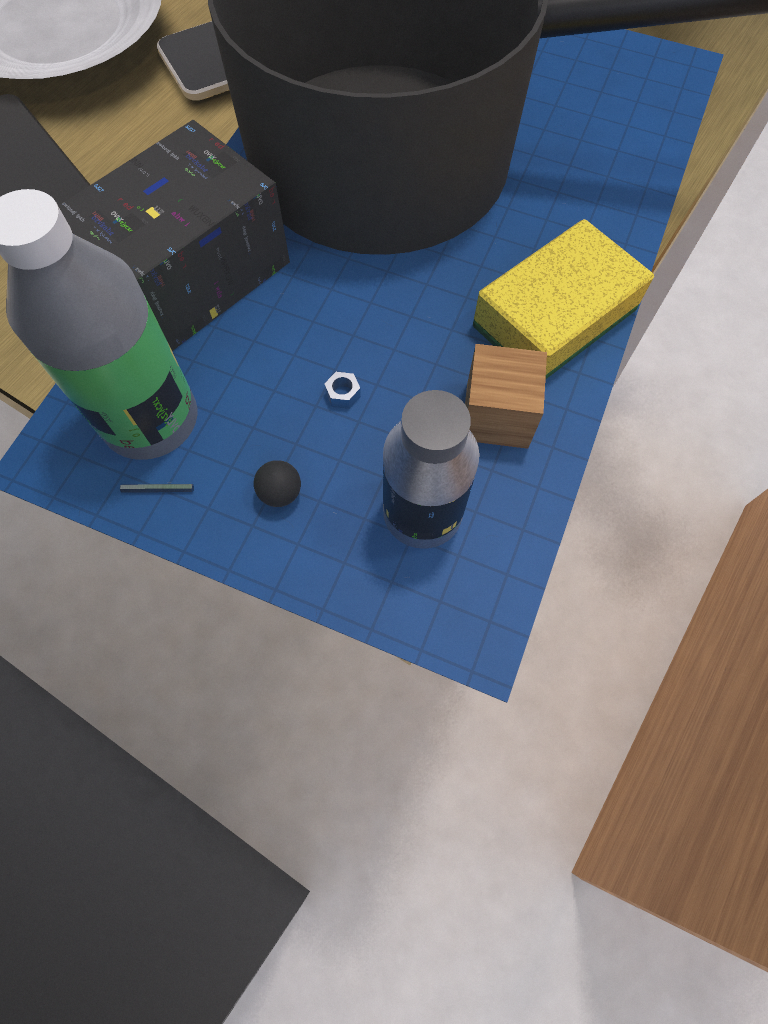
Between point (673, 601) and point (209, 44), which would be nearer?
point (209, 44)

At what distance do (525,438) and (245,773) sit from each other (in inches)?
36.14

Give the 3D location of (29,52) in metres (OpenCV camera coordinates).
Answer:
(-0.287, -0.372, 0.531)

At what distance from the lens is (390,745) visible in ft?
3.669

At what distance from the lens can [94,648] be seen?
1.180 m

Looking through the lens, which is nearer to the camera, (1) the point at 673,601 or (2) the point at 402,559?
(2) the point at 402,559

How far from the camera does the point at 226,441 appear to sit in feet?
1.309

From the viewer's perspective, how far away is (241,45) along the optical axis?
1.448 ft

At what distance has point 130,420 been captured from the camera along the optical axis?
13.93 inches

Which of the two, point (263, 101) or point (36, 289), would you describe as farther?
point (263, 101)

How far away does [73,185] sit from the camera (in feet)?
1.543

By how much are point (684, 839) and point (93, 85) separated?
3.111ft

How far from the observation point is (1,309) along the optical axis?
0.439 meters

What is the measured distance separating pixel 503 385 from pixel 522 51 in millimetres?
185

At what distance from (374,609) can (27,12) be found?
0.588 metres

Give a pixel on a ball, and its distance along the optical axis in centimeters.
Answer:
(277, 483), 36.0 centimeters

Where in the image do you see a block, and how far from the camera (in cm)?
(506, 394), 36.4 cm

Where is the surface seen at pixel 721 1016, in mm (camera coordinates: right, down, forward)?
(501, 749, 974)

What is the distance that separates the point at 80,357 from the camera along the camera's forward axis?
0.300 m
